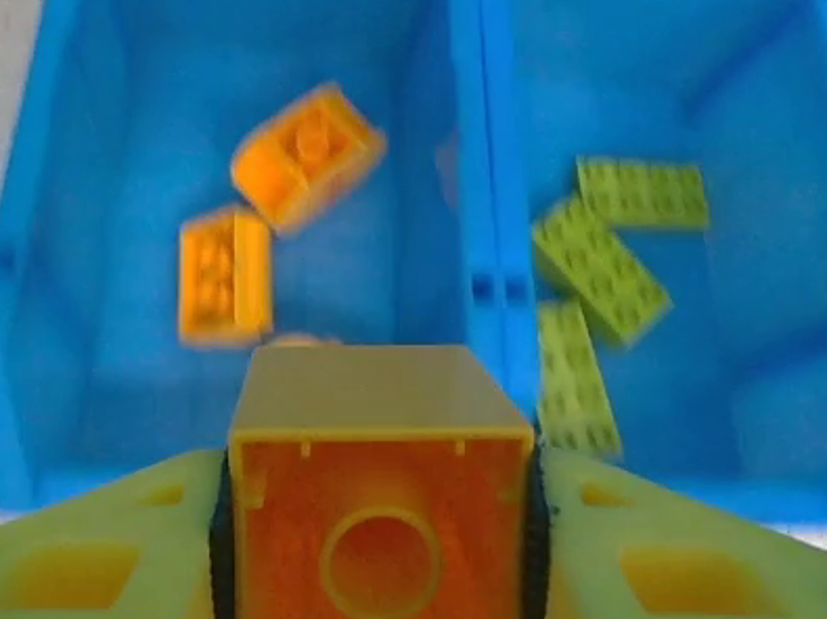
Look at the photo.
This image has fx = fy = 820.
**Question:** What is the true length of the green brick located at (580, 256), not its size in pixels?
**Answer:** 0.063 metres

